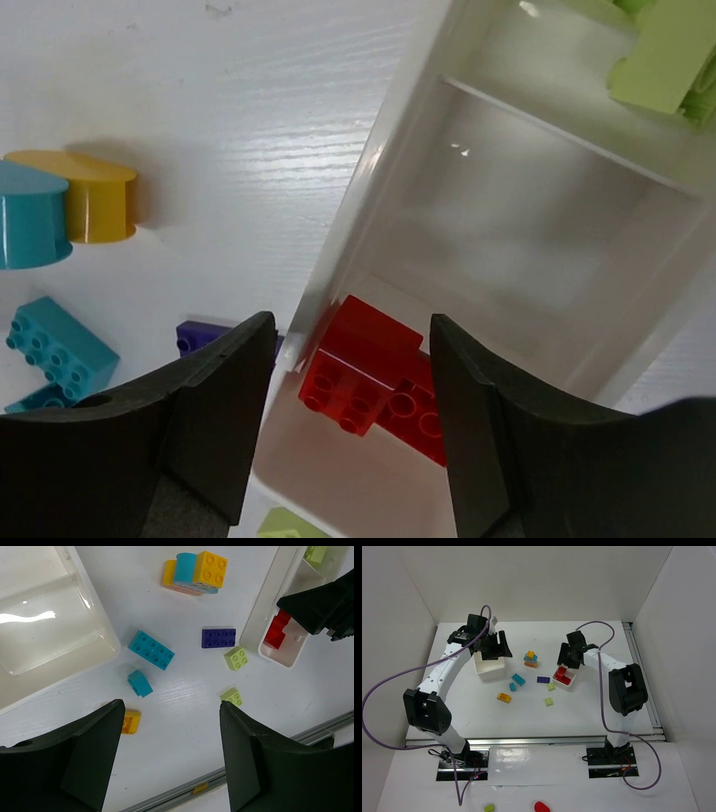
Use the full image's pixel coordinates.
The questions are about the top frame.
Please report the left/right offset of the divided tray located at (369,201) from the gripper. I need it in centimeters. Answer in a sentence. It's 0.6 centimeters right.
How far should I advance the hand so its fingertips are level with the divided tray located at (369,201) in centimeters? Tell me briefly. 2.1 centimeters or so.
